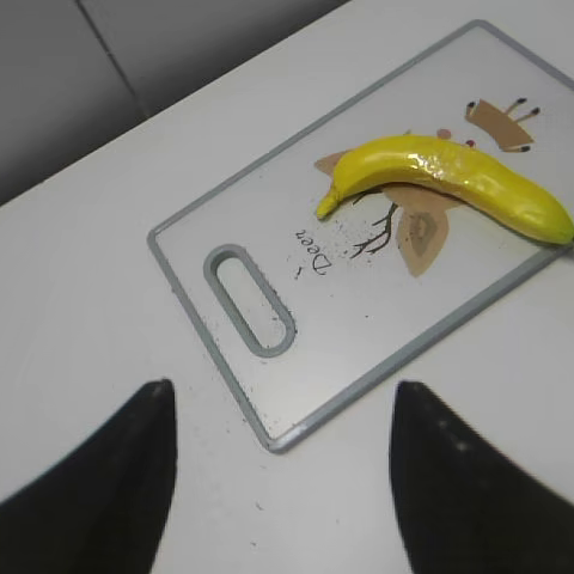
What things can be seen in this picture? There is a yellow banana on a grey-edged cutting board with a deer drawing, on a white surface, with dark gripper fingers at the bottom edge.
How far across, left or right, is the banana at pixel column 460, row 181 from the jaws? Right: 13.2 cm
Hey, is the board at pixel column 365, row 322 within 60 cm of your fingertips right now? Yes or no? Yes
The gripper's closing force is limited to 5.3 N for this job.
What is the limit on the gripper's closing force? 5.3 N
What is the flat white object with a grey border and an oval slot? A cutting board
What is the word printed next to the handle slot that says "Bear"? The printed word is actually "Deer", not "Bear".
